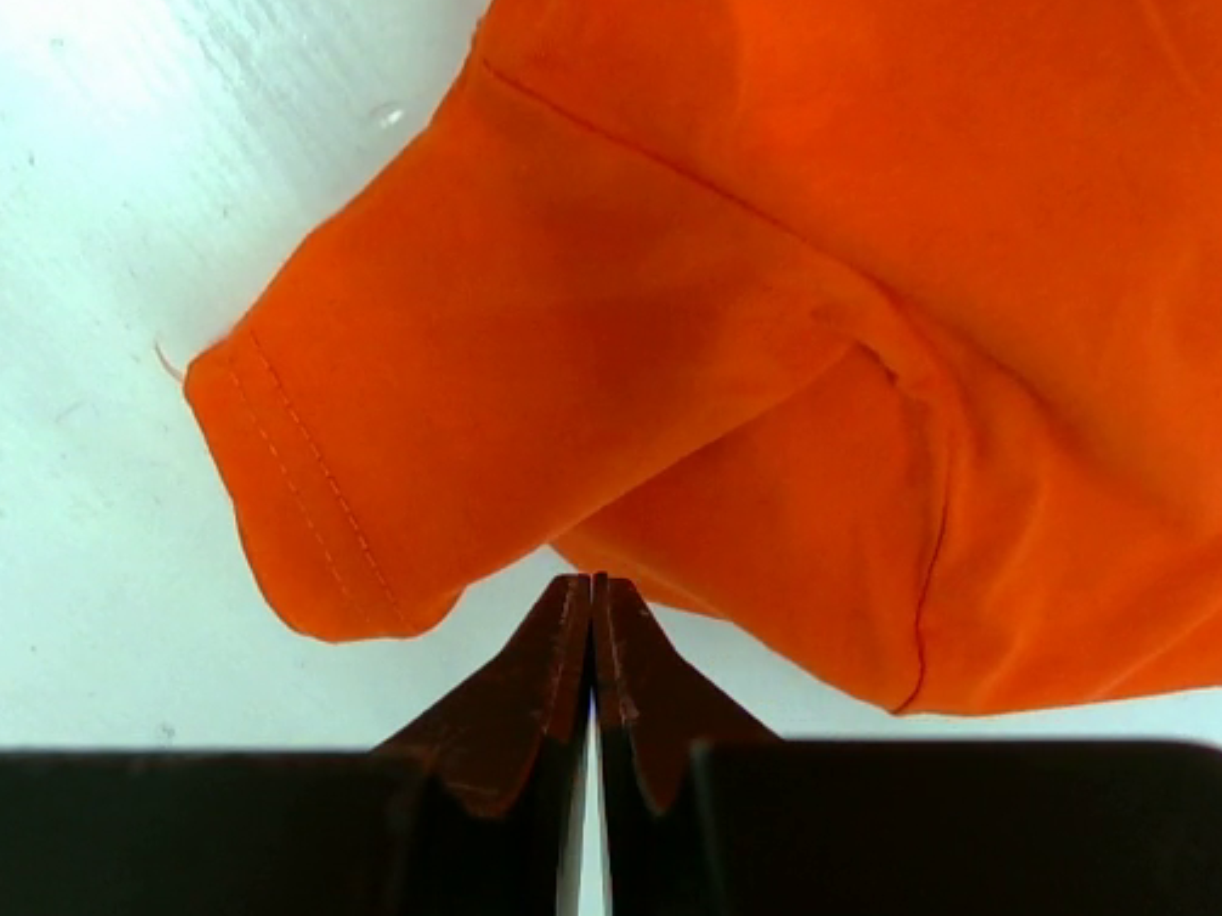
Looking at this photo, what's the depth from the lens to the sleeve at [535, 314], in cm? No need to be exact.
16 cm
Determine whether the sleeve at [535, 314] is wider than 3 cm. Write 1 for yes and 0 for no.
1
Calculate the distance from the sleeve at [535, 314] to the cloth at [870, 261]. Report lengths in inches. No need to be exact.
2 in
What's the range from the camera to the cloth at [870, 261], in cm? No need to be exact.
16 cm
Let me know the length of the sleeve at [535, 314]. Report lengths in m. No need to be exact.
0.10 m
